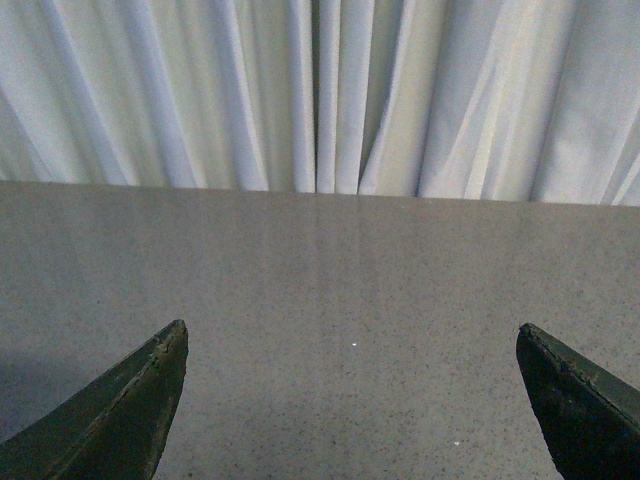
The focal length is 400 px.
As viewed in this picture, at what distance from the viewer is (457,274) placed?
19.27 inches

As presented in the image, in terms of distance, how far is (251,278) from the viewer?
49.4 centimetres

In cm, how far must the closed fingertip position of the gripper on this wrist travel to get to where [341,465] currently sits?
23.9

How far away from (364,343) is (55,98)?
69.7cm

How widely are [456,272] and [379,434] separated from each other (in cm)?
24.5

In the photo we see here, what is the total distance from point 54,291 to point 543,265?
1.998 feet

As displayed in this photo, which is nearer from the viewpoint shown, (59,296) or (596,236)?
(59,296)

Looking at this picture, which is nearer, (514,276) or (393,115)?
(514,276)

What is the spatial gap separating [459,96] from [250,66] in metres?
0.31

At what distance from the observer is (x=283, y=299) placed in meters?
0.46

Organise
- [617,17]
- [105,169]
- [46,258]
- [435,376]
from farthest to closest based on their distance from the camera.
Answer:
[105,169] > [46,258] > [617,17] > [435,376]

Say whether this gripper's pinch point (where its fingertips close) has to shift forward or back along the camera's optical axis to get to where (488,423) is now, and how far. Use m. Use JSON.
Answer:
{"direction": "forward", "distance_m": 0.218}

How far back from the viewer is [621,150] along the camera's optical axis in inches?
21.65

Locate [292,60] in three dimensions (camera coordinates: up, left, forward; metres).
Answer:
(0.262, 0.040, 0.564)

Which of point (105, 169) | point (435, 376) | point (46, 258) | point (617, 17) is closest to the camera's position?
point (435, 376)

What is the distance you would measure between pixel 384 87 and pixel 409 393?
1.376ft

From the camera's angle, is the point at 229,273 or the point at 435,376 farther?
the point at 229,273

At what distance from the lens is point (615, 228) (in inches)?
22.42

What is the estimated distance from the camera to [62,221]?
25.20 inches

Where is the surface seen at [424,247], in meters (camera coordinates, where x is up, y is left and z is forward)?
(-0.004, -0.142, 0.543)

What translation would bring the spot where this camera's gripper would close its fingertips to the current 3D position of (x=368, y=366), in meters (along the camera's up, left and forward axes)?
(-0.091, -0.037, 0.271)

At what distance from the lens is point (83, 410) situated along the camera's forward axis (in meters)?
0.07

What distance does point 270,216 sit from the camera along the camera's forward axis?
0.64 meters

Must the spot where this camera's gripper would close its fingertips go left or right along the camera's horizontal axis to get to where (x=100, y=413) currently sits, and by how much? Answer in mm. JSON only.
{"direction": "left", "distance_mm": 45}

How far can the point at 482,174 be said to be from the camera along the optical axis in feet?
2.03

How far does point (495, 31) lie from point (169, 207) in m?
0.55

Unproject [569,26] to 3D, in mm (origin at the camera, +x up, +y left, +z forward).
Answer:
(279, -318, 503)
